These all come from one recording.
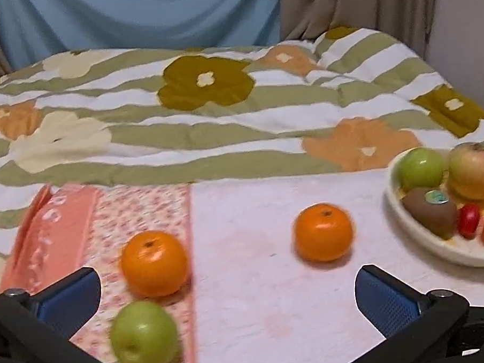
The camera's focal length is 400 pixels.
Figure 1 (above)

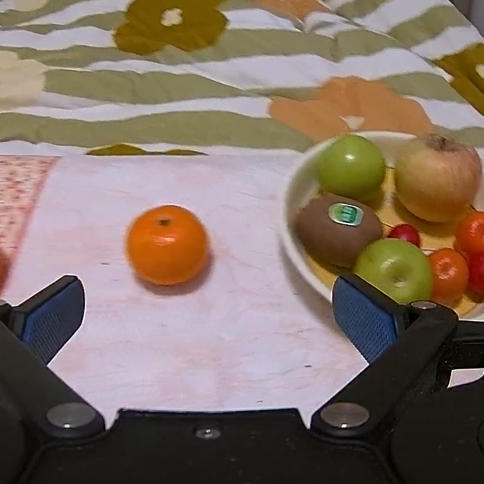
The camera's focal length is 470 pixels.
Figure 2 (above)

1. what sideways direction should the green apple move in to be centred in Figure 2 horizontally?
Left.
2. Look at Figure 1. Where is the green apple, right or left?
Left.
